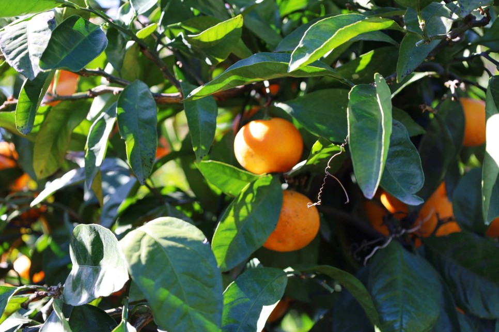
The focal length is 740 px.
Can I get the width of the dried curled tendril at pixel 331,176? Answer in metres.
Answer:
0.023 m
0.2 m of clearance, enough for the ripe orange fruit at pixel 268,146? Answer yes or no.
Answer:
yes
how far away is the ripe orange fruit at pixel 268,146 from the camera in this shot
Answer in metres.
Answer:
0.676 m
